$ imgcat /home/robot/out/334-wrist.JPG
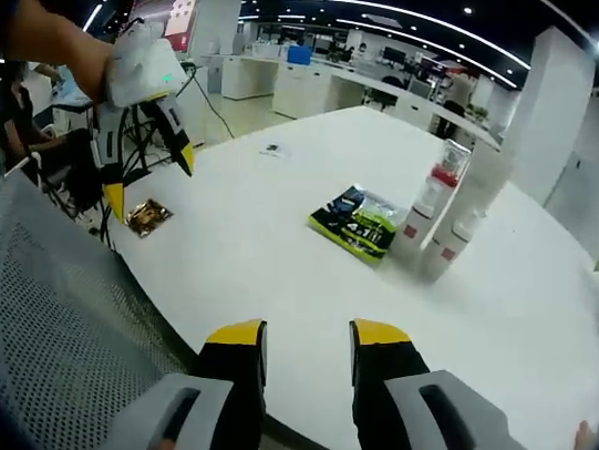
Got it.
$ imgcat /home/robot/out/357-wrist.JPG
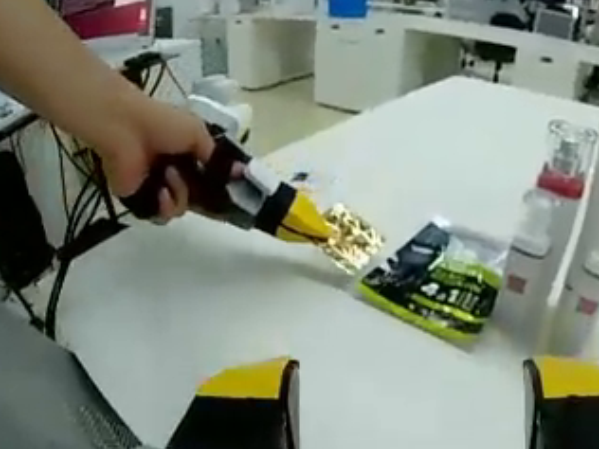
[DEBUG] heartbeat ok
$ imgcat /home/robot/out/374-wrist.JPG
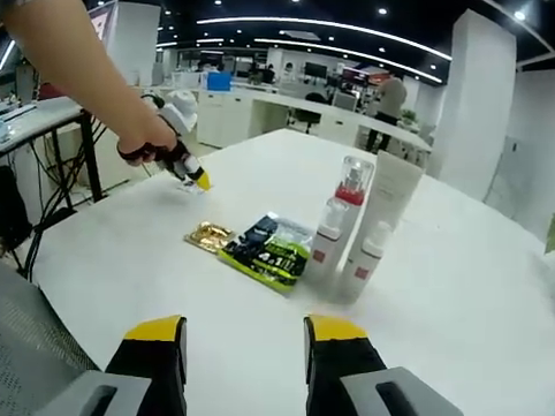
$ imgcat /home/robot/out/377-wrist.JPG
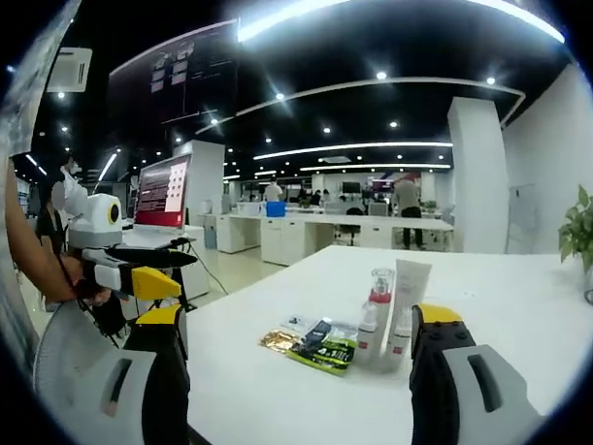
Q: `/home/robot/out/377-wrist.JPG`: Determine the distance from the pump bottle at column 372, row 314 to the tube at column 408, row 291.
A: A string stretched from the pump bottle at column 372, row 314 to the tube at column 408, row 291 would measure 6.6 centimetres.
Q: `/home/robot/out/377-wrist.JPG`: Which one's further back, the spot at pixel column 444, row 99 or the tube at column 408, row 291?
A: Of the spot at pixel column 444, row 99 and the tube at column 408, row 291, the one with the larger depth is the spot at pixel column 444, row 99.
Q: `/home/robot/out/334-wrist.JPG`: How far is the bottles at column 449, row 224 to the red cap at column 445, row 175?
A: Taking depth into account, the bottles at column 449, row 224 and the red cap at column 445, row 175 are 6.1 centimetres apart.
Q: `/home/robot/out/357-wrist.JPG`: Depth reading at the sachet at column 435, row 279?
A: The sachet at column 435, row 279 is at a depth of 35.0 centimetres.
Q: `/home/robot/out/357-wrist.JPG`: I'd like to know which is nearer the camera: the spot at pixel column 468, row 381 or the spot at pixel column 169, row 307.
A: Of the spot at pixel column 468, row 381 and the spot at pixel column 169, row 307, nearest the camera position is the spot at pixel column 468, row 381.
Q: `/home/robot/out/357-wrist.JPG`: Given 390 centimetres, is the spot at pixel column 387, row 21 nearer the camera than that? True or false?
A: true
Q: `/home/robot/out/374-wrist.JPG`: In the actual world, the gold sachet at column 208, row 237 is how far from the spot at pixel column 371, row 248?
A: Straight-line distance, the gold sachet at column 208, row 237 to the spot at pixel column 371, row 248: 23.6 centimetres.
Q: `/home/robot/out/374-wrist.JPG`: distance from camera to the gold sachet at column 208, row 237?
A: The gold sachet at column 208, row 237 is at a depth of 36.3 centimetres.
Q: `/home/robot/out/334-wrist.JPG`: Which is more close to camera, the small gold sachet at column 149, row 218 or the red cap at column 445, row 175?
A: Between the small gold sachet at column 149, row 218 and the red cap at column 445, row 175, the one that comes first in depth is the red cap.
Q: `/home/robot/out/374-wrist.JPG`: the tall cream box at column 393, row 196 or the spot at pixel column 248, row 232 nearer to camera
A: Looking at the tall cream box at column 393, row 196 and the spot at pixel column 248, row 232, the camera sits closer to the tall cream box at column 393, row 196.
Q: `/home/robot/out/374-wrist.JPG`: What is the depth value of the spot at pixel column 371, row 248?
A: The spot at pixel column 371, row 248 is at a depth of 26.4 centimetres.
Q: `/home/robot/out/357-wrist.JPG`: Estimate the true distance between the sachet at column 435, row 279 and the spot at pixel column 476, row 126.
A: Measured point to point, the sachet at column 435, row 279 and the spot at pixel column 476, row 126 are 47.1 centimetres apart.
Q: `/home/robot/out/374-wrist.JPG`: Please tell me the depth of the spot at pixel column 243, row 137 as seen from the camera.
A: In camera coordinates, the spot at pixel column 243, row 137 has a depth of 272.7 centimetres.
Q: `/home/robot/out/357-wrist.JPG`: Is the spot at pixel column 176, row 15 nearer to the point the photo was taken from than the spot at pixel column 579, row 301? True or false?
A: false
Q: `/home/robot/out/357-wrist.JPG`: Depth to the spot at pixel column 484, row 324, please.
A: Relative to the camera, the spot at pixel column 484, row 324 sits at a depth of 29.1 centimetres.
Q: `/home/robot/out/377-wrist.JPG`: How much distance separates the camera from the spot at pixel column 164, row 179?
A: Along the camera's viewing axis, the spot at pixel column 164, row 179 is 55.3 centimetres out.
